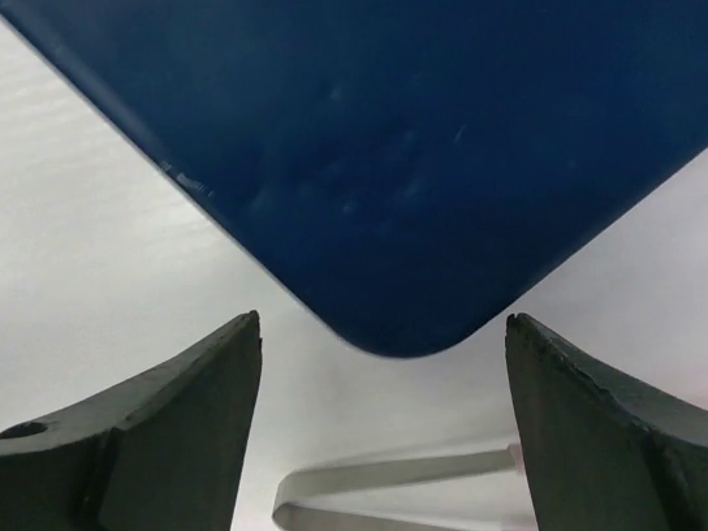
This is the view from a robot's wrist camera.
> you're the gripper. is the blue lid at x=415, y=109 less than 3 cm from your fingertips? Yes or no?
no
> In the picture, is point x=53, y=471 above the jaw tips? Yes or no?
no
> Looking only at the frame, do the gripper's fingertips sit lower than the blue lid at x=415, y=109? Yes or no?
yes
